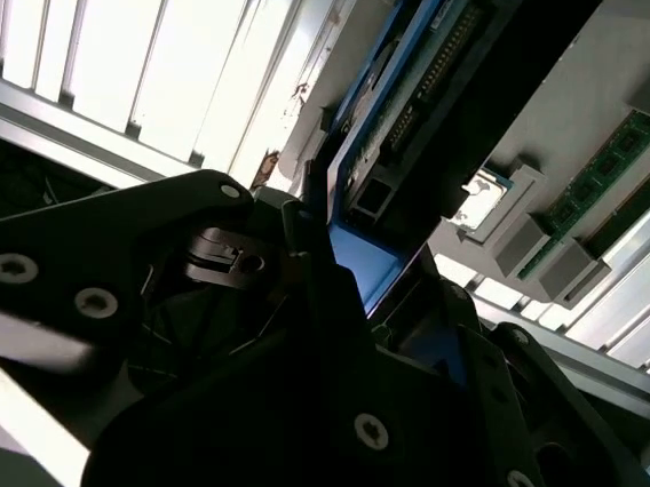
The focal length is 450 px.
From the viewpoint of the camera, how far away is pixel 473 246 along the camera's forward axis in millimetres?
278

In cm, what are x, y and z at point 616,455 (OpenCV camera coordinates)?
(5.8, 4.2, 9.0)

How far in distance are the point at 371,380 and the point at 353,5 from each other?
211 mm

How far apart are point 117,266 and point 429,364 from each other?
7.1 centimetres

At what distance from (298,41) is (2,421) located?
21.9cm

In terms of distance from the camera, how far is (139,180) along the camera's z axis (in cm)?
27.8

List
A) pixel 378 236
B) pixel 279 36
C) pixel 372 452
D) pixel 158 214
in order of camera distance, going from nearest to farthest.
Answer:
1. pixel 372 452
2. pixel 158 214
3. pixel 378 236
4. pixel 279 36

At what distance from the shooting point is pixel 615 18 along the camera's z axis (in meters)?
0.221

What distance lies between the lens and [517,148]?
0.253 m

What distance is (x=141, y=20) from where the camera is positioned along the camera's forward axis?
0.766 feet

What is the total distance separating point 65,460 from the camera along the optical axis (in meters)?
0.061

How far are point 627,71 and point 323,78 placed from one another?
157mm

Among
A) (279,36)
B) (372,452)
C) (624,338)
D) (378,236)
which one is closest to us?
(372,452)

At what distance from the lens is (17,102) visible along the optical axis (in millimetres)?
256

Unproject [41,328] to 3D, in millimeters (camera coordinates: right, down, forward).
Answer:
(-38, 12, 60)

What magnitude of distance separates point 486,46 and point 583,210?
0.183m

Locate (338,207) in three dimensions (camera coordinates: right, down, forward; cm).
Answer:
(0.4, -1.0, 12.2)

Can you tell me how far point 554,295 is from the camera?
0.278m

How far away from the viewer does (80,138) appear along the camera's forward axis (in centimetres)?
26.8

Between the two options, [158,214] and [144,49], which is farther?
[144,49]

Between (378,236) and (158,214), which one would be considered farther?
(378,236)

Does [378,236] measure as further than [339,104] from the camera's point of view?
No

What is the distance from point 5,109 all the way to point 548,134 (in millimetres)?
311
